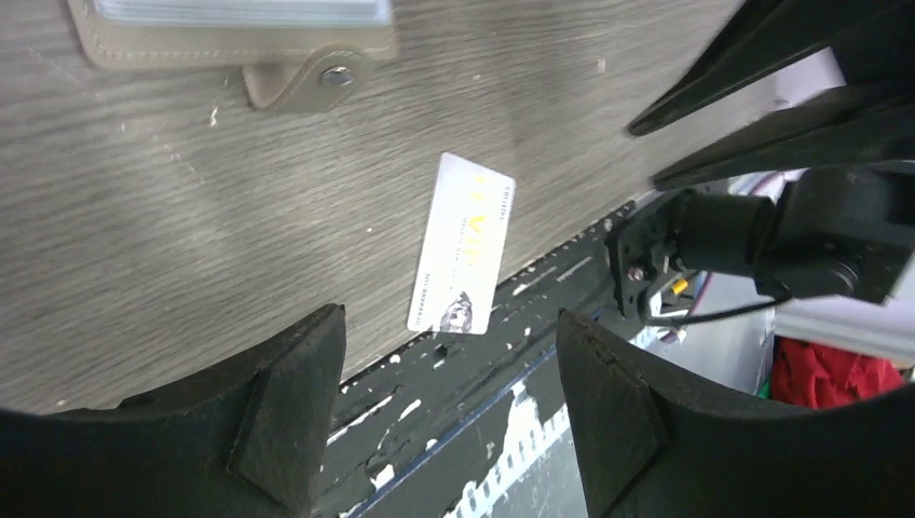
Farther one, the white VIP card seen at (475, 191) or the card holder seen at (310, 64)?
the white VIP card
